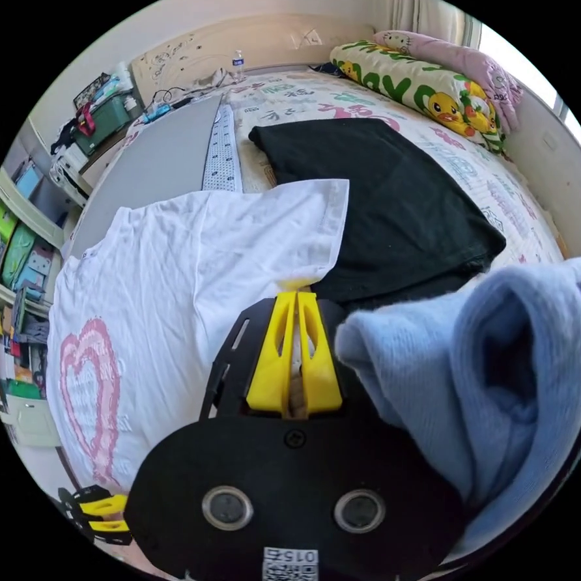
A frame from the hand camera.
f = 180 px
Input: For this image, is point [143, 230] less than 20 cm away from the camera?
Output: no
Input: Camera distance of point [368, 279]? [cm] Tell me briefly.
Output: 28.7 cm, roughly.
Input: Point [364, 285] is how far from point [188, 375]? [cm] Tell me briefly.
Output: I'd say 30.5 cm.
